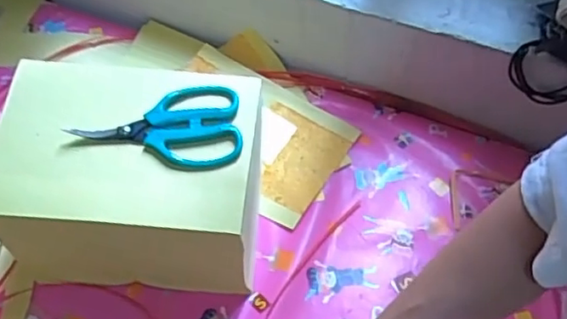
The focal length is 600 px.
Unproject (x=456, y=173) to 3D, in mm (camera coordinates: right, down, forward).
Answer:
(202, 17, 702)

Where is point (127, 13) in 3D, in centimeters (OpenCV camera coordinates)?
(-21.4, -20.1, 83.0)

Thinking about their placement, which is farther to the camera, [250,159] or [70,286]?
[70,286]

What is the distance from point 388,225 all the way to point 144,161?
0.290m

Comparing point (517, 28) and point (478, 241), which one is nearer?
point (478, 241)

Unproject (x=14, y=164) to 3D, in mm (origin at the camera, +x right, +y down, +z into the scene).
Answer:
(-234, 4, 524)

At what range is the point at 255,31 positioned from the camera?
30.17 inches

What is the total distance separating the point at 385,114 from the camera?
0.754m

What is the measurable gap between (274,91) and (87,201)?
0.320 metres

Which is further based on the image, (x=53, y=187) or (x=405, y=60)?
(x=405, y=60)

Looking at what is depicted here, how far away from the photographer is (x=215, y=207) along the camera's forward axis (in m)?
0.507

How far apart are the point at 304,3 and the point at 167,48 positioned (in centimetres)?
21.5

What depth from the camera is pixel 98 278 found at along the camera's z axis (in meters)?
0.624

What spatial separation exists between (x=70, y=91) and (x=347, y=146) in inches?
12.77

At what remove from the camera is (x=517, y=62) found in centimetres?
64.8

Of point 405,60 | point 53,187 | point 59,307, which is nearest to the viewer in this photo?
point 53,187

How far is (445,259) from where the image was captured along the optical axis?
41.0cm

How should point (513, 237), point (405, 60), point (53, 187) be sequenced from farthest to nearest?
point (405, 60), point (53, 187), point (513, 237)

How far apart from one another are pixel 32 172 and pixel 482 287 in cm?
37.5

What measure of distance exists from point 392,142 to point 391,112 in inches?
1.74

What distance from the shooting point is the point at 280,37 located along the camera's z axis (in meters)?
0.760

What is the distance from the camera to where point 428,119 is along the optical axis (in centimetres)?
75.1

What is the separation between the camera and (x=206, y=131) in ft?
1.760
